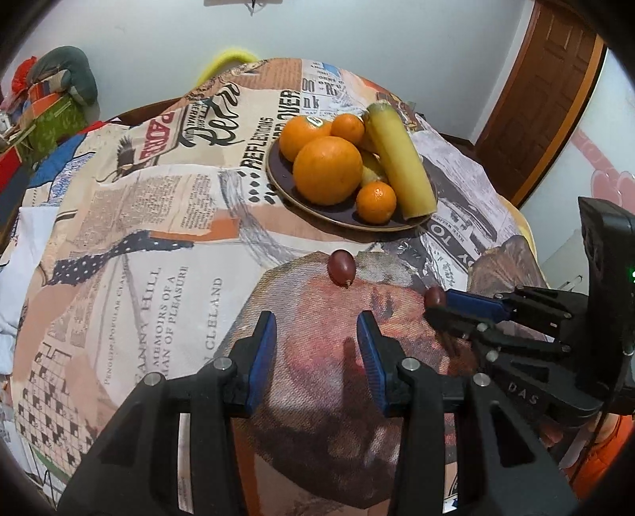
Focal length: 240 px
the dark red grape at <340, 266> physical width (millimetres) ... 21
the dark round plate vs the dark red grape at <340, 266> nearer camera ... dark red grape
